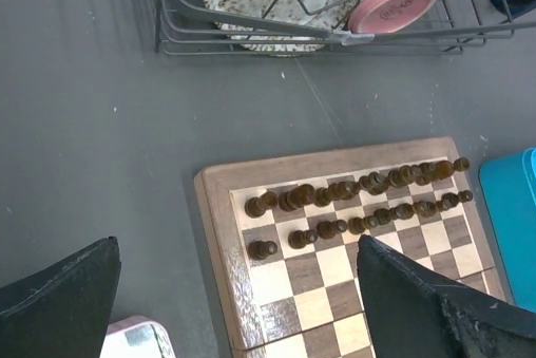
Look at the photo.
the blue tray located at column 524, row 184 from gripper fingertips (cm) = 41.6
